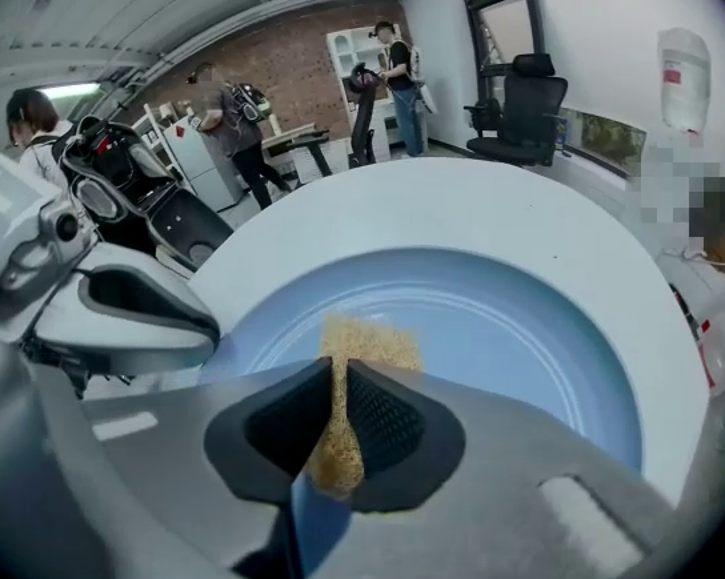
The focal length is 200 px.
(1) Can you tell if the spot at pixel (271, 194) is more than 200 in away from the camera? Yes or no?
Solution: no
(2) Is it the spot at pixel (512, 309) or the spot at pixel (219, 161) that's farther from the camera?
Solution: spot at pixel (219, 161)
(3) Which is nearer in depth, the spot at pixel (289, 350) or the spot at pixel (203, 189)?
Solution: spot at pixel (289, 350)
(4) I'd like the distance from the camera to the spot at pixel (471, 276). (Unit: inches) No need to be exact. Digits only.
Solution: 5
